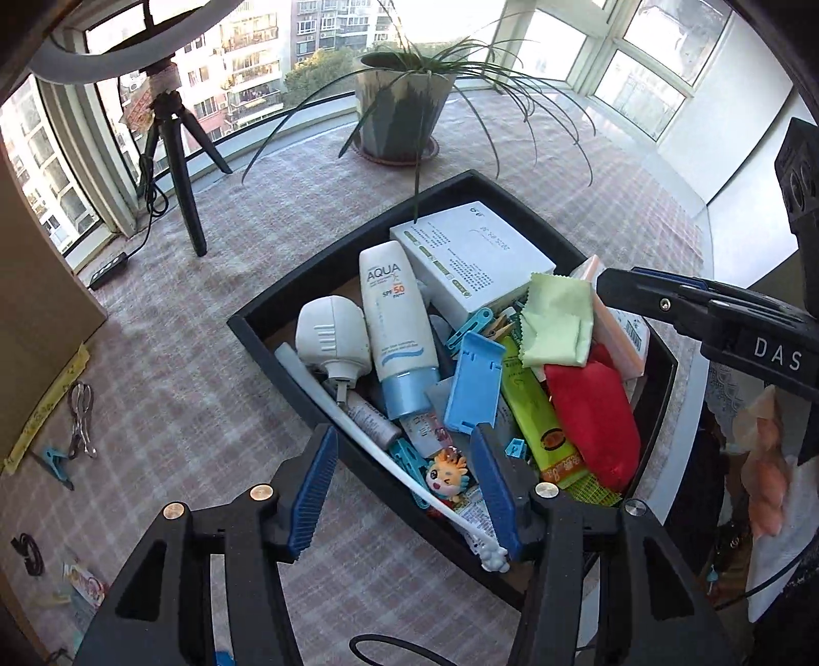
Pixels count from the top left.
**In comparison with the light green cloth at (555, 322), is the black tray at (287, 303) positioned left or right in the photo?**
left

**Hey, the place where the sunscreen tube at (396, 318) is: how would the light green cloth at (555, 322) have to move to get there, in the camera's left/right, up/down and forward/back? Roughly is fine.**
left: 133mm, up: 0mm, back: 16mm

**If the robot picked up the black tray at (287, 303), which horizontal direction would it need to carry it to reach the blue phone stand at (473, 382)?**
right

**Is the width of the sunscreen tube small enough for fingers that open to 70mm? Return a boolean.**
true

